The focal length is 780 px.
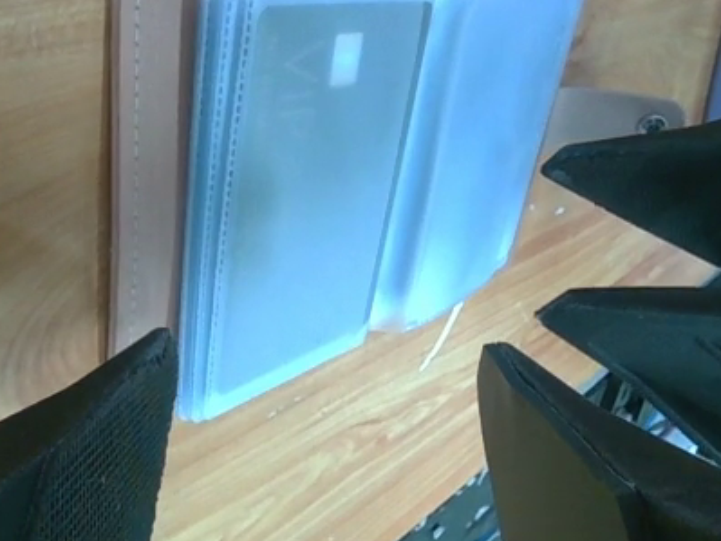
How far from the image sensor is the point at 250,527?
23.7 centimetres

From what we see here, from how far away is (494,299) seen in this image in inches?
11.72

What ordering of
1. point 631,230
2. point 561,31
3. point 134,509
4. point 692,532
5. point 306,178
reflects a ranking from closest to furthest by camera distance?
1. point 692,532
2. point 134,509
3. point 306,178
4. point 561,31
5. point 631,230

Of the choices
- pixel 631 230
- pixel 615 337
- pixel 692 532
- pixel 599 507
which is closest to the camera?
pixel 692 532

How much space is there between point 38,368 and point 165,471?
5.7 cm

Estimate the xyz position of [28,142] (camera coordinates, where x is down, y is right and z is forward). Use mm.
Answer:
(-21, -55, 126)

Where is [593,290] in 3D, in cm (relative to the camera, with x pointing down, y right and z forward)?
(0.5, 5.8, 19.6)

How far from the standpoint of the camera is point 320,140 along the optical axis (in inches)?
6.42

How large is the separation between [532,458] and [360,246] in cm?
9.2

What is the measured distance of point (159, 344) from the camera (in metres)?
0.135

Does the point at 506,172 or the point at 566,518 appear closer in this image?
the point at 566,518

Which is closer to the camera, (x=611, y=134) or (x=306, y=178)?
(x=306, y=178)

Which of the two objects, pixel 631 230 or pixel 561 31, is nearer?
pixel 561 31

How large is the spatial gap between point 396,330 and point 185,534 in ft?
0.291

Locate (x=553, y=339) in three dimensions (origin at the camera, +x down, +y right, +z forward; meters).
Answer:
(0.032, 0.091, 0.371)

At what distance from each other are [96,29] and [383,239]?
0.310 feet

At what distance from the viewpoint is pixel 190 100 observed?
0.478 ft

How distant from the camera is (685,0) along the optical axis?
0.309 metres

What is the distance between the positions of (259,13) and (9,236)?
5.8cm

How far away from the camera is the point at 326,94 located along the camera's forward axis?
15.8cm

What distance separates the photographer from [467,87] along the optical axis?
19.9 centimetres

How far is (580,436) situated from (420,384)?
0.617 ft

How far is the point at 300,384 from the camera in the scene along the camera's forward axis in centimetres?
22.3
